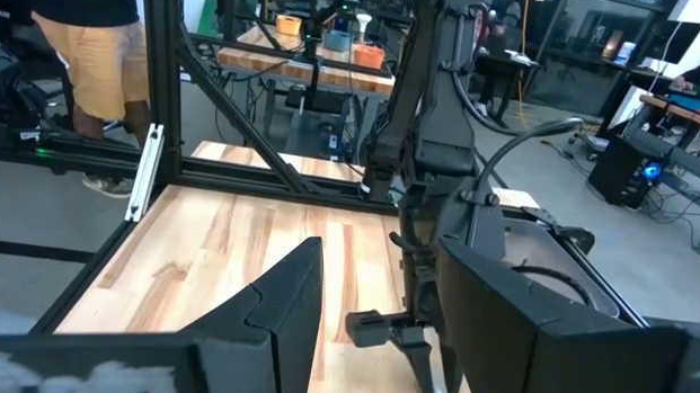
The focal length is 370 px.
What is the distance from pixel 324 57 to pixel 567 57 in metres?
4.22

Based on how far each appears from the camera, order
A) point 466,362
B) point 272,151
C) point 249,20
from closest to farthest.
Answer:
point 466,362 → point 272,151 → point 249,20

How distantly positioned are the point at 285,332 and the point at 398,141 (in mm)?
532

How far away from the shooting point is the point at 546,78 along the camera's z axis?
4.74 metres

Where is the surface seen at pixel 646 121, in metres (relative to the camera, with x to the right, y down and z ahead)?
(2.832, -0.720, 3.469)

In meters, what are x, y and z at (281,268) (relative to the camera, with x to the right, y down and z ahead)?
(-0.016, 0.017, 0.085)

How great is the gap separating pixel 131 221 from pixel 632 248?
124.59 inches

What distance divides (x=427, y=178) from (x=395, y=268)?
23.7cm

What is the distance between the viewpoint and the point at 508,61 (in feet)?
14.52

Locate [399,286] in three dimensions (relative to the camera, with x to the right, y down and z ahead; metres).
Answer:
(0.070, 0.127, 0.519)

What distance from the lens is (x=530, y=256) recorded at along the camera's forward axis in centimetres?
62.3

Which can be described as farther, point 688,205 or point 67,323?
point 688,205

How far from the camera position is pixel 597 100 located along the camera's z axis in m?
4.57

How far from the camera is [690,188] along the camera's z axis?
3.04 meters

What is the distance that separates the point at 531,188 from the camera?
3.21 meters

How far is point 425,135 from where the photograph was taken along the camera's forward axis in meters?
0.36

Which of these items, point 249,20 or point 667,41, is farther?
point 667,41

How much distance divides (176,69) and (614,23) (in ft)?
17.19

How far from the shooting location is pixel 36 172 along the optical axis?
1.77 m

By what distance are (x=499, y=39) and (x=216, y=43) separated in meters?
3.97

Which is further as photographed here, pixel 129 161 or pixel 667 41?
pixel 667 41

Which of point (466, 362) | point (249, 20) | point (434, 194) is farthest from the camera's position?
point (249, 20)

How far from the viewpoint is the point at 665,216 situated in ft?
10.54
